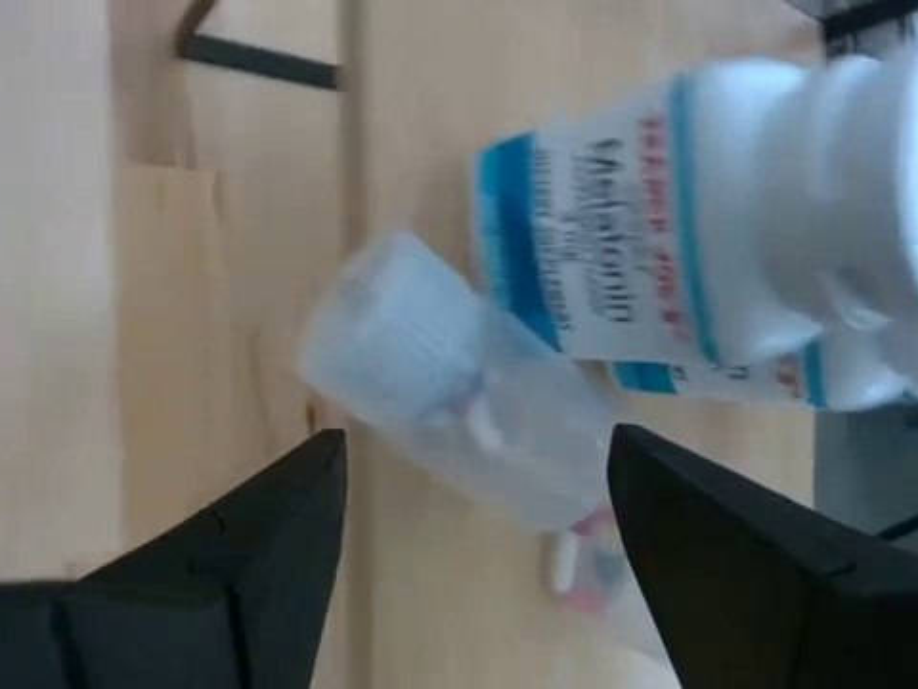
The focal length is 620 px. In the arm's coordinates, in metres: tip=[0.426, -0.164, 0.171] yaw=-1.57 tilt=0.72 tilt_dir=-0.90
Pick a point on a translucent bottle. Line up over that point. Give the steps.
Translucent bottle: pixel (459, 414)
Spot straight below the gripper: (414, 445)
Error right in the picture ≈ 0.004 m
Error up in the picture ≈ 0.006 m
Picture right, in the arm's axes = (cos(yaw), sin(yaw)) = (cos(-1.57), sin(-1.57)) = (0.001, -1.000)
Picture up, in the arm's axes = (-sin(yaw), cos(yaw)) = (1.000, 0.001)
Move = error right × picture right + error up × picture up = 0.004 × (0.001, -1.000) + 0.006 × (1.000, 0.001) = (0.006, -0.004) m
New position = tip + move = (0.426, -0.164) + (0.006, -0.004) = (0.432, -0.168) m
Distance to move = √(0.006² + (-0.004)²) = 0.007 m
Lined up already (within 0.02 m)? 0.007 < 0.02, so yes
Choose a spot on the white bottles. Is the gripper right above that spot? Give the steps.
White bottles: pixel (758, 211)
Spot straight below the gripper: (414, 445)
Error right in the picture ≈ 0.018 m
Error up in the picture ≈ 0.037 m
Picture right, in the arm's axes = (cos(yaw), sin(yaw)) = (cos(-1.57), sin(-1.57)) = (0.001, -1.000)
Picture up, in the arm's axes = (-sin(yaw), cos(yaw)) = (1.000, 0.001)
Move = error right × picture right + error up × picture up = 0.018 × (0.001, -1.000) + 0.037 × (1.000, 0.001) = (0.037, -0.018) m
New position = tip + move = (0.426, -0.164) + (0.037, -0.018) = (0.463, -0.182) m
Distance to move = √(0.037² + (-0.018)²) = 0.041 m
Lined up (within 0.02 m)? 0.041 ≥ 0.02, so no
